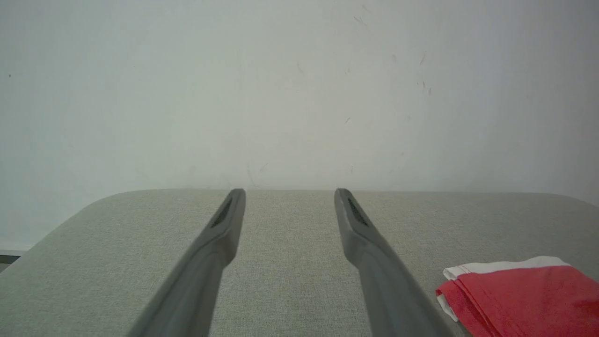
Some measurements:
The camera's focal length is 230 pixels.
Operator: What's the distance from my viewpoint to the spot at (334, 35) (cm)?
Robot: 46.8 cm
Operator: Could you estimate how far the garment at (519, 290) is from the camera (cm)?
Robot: 19.7 cm
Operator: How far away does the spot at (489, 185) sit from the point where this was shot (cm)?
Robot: 64.5 cm
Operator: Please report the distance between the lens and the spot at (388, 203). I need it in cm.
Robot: 42.9 cm
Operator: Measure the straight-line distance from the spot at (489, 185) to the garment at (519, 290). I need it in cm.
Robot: 57.1 cm
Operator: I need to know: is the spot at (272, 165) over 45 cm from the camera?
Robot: yes
